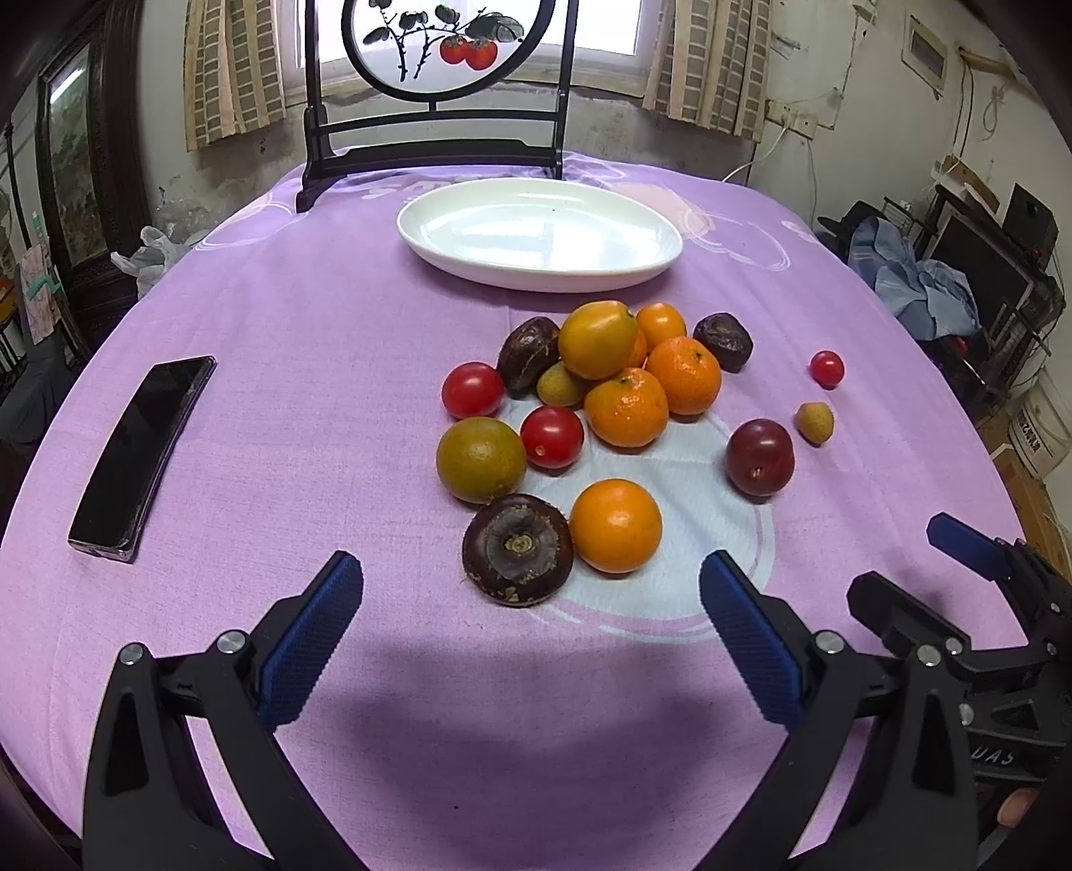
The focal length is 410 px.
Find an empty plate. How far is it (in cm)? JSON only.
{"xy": [537, 232], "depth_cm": 36.3}
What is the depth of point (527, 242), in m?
0.346
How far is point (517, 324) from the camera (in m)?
0.269
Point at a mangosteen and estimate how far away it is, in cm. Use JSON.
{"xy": [518, 550], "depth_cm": 15.0}
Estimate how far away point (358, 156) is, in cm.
44.5
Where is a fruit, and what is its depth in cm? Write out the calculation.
Position in the image: (604, 389)
Edge pixels: (593, 432), (665, 391)
Apparent size = √((665 − 593)² + (432 − 391)²) = 83 px
Real size ≈ 4.3 cm
Depth = focal length × real size / apparent size = 410 × 4.3 / 83 = 21.2 cm
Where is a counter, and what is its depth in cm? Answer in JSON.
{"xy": [282, 376], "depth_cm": 22.7}
